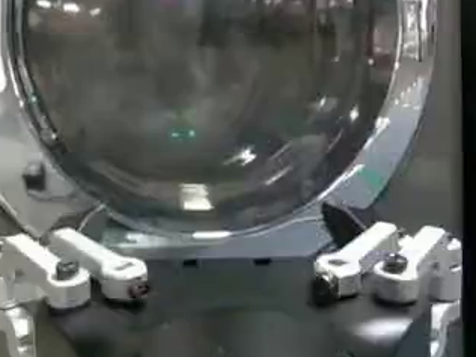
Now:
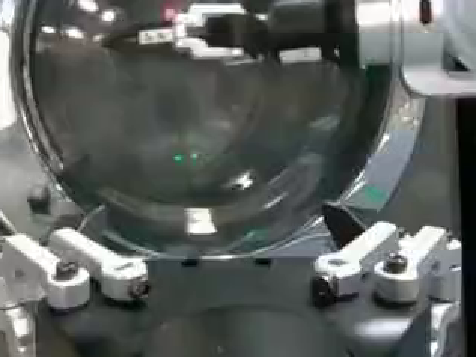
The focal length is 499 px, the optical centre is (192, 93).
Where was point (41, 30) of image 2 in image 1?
[34, 3]
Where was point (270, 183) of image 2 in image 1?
[270, 158]
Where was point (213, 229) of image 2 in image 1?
[209, 205]
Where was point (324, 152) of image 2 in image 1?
[324, 134]
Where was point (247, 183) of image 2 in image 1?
[247, 158]
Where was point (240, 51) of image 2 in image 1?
moved
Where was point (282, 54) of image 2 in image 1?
moved
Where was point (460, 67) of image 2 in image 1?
moved
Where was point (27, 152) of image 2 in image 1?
[19, 122]
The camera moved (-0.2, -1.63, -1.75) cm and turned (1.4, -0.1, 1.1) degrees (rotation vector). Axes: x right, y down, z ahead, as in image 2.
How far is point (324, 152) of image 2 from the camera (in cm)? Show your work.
Same point in image 1: (324, 134)
Lens distortion: small
Without the rotation = (324, 134) rotated by (-1.4, 0.1, -1.1) degrees = (326, 144)
Parallax in y = 144 - 152 = -8 px, too small to triangulate
Depth by eye ≈ 59.9 cm
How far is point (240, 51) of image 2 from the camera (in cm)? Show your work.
Same point in image 1: it moved, so can't triangulate
Depth by eye ≈ 37.1 cm
